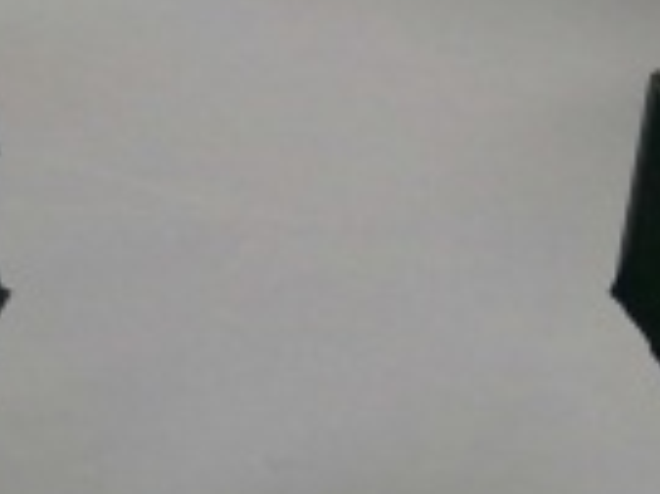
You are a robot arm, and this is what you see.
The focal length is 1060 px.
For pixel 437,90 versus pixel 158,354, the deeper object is pixel 437,90.
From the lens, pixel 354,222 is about 23.2 centimeters away.
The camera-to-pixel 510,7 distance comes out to 31.7 centimeters.
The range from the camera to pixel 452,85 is 28.0 centimeters.
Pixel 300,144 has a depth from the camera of 24.8 centimeters.
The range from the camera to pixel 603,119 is 28.4 centimeters.
